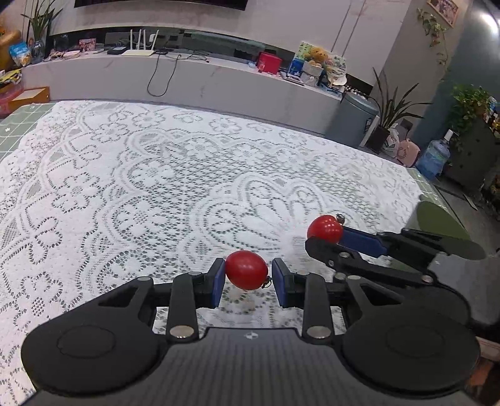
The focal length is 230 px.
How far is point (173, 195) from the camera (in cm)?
25.6
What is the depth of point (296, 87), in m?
1.34
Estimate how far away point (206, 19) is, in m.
1.14
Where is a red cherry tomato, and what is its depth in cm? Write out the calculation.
Location: (245, 268)
Opposite edges: (246, 250), (246, 289)
Span in pixels = 289 - 250 = 39 px
Physical span ~ 2.6 cm
Depth = focal length * physical span / span in pixels = 230 * 2.6 / 39 = 15.3 cm
